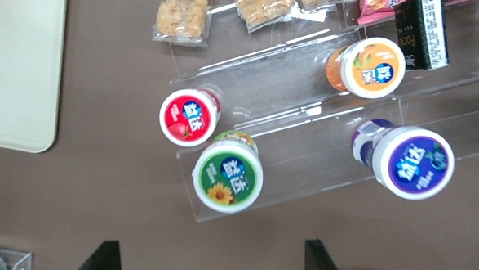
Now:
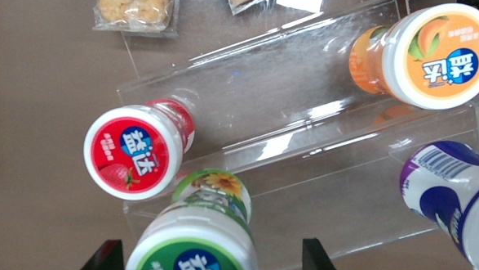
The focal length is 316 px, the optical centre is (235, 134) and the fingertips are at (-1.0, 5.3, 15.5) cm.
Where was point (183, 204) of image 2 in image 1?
[222, 139]
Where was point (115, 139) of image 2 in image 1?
[179, 108]
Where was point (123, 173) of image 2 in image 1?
[182, 129]
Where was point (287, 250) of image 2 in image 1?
[280, 187]
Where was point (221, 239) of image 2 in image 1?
[245, 152]
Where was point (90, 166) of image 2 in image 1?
[162, 124]
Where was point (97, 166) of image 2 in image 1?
[167, 124]
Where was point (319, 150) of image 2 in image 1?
[302, 122]
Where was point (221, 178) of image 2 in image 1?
[241, 135]
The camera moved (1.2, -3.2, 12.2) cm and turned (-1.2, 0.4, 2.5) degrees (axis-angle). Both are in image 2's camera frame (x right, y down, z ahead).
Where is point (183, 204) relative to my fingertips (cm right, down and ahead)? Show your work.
Match in image 1: (222, 139)
Lens distortion: small
Corrected for the turn = (222, 139) rotated by (1.2, -0.4, -2.5) degrees = (220, 133)
Shift in y = 133 - 204 = -71 px
Pixels from centre = 133 - 134 = -1 px
Depth = (focal length × move down - pixels from centre × move ahead) / shift = (316 × (-3.2) - (-1) × 12.2) / (-71) = (-1011.2 - (-12.2)) / (-71) = -999 / (-71) = 14.1 cm
Right of the camera = (x - centre x) × depth / focal length = (183 - 235) × 14.1 / 316 = -2.3 cm
Down from the camera = (y - centre y) × depth / focal length = (204 - 134) × 14.1 / 316 = 3.1 cm
From the fingertips = (right, down, depth) - fingertips = (-2.3, 3.1, 14.1) - (-1.0, 5.3, 15.5) = (-1.3, -2.2, -1.4) cm
Between the fingers? no
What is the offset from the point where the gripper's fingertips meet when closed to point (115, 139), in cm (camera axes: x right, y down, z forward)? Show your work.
Match in image 1: (179, 108)
Lens distortion: small
Corrected for the turn = (179, 108) rotated by (1.2, -0.4, -2.5) degrees = (175, 104)
Shift in x = 175 - 115 = 60 px
Pixels from centre = 175 - 235 = -60 px
Depth = (focal length × move right - pixels from centre × move ahead) / shift = (316 × 1.2 - (-60) × 12.2) / 60 = (379.2 - (-732)) / 60 = 1111.2 / 60 = 18.5 cm
Right of the camera = (x - centre x) × depth / focal length = (115 - 235) × 18.5 / 316 = -7.0 cm
Down from the camera = (y - centre y) × depth / focal length = (139 - 134) × 18.5 / 316 = 0.3 cm
From the fingertips = (right, down, depth) - fingertips = (-7.0, 0.3, 18.5) - (-1.0, 5.3, 15.5) = (-6.0, -5.0, 3.0) cm
Between the fingers? no
